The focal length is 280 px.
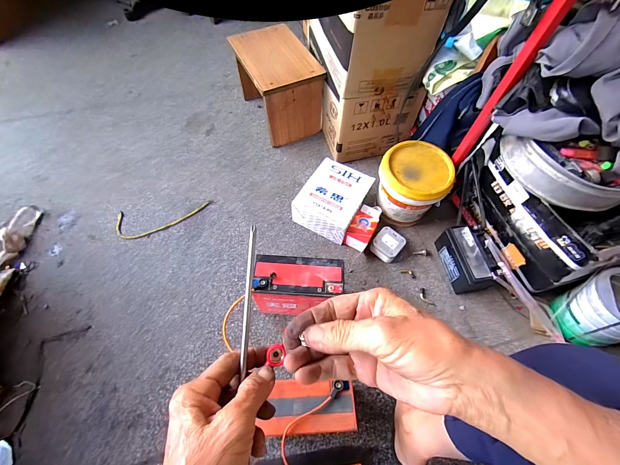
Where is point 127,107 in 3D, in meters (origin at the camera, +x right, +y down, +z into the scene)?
(-0.661, -0.453, 1.015)

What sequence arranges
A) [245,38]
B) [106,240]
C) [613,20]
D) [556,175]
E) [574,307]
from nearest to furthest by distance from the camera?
[613,20], [556,175], [574,307], [106,240], [245,38]

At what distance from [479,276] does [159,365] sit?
74.5 cm

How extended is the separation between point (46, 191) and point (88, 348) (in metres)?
0.531

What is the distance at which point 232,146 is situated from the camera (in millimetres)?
927

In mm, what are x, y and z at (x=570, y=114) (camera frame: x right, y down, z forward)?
(453, -205, 487)

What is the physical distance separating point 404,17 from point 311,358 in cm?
65.1

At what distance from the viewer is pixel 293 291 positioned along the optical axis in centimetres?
53.4

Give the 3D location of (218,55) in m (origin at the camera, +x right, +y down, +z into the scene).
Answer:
(-0.385, -0.742, 1.177)

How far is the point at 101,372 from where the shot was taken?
60.6 centimetres

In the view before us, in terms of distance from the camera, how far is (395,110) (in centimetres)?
76.4

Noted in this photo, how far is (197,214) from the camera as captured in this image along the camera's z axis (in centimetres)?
80.8

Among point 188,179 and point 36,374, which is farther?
point 188,179

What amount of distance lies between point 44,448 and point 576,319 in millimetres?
1112

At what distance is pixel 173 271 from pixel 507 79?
83.9 centimetres

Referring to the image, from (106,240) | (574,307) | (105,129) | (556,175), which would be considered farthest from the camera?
(105,129)

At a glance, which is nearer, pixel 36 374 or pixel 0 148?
pixel 36 374

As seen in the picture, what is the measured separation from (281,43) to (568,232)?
0.876 m

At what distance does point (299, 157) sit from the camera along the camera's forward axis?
0.918 meters

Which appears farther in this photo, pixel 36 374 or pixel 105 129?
pixel 105 129

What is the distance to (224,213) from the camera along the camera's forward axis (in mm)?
813

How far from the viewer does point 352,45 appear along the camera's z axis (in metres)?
0.584

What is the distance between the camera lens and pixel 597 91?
0.440 meters
